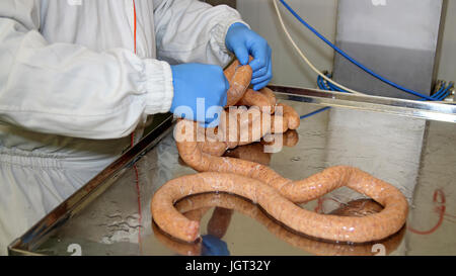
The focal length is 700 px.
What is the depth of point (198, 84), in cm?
113.3
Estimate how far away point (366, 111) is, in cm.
145.6
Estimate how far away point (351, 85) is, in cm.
167.4
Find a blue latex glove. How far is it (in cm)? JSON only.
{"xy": [253, 49], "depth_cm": 136.0}
